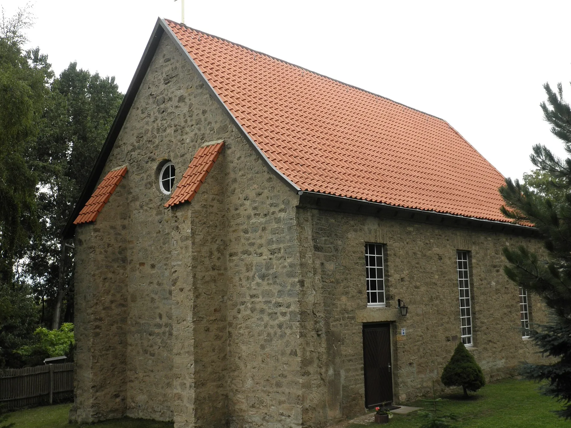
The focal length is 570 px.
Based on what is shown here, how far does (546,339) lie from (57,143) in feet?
84.4

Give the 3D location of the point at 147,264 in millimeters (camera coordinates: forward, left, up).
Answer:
(14702, 3515, -1291)

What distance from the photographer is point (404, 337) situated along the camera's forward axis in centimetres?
1348

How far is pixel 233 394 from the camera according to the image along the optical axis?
12092 mm

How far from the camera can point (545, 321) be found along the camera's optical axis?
61.4ft

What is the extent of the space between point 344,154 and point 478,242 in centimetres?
521

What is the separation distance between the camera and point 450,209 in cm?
1517

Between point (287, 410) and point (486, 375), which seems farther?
point (486, 375)

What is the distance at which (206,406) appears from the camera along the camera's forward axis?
462 inches

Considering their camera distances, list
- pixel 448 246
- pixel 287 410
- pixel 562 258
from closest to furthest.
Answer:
pixel 562 258 → pixel 287 410 → pixel 448 246

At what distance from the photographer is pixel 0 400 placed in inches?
691

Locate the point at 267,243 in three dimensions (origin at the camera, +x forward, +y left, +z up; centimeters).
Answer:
(1194, 37, -62)

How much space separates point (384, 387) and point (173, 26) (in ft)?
34.3

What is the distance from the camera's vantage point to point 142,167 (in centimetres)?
1525

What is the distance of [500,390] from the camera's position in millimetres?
14724

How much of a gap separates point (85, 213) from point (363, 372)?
27.0 ft

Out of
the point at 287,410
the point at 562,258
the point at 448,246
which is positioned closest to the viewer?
the point at 562,258

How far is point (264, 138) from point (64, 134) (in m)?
18.8

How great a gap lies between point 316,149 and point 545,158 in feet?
21.7

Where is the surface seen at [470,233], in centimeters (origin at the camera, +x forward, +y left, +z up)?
(1612, -523, -56)

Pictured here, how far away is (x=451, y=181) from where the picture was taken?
17.2 m

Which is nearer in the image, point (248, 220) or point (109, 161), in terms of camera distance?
point (248, 220)
